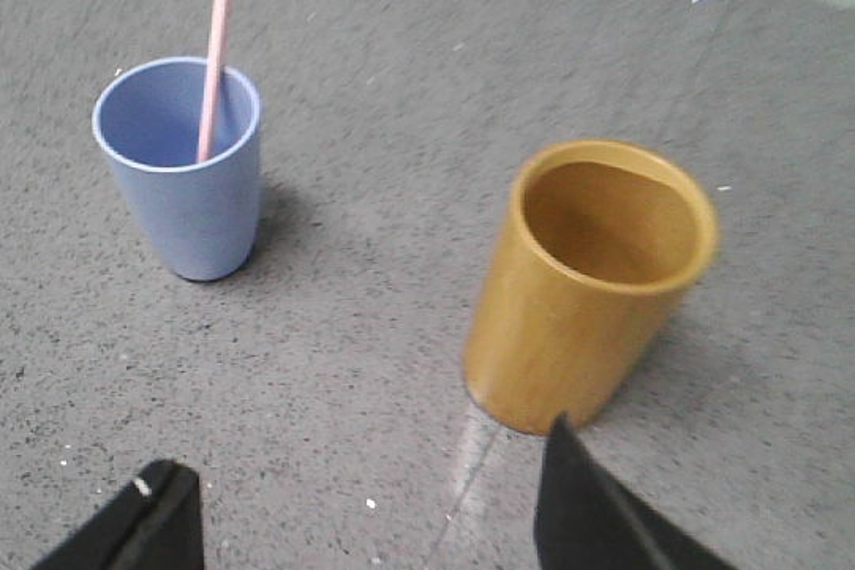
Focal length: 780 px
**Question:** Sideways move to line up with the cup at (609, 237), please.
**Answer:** right: 11.6 centimetres

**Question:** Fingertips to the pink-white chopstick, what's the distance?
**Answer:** roughly 31.2 centimetres

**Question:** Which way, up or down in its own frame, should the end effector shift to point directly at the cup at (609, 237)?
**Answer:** down

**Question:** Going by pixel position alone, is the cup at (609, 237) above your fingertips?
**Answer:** yes

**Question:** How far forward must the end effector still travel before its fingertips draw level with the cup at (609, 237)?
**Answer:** roughly 25.3 centimetres

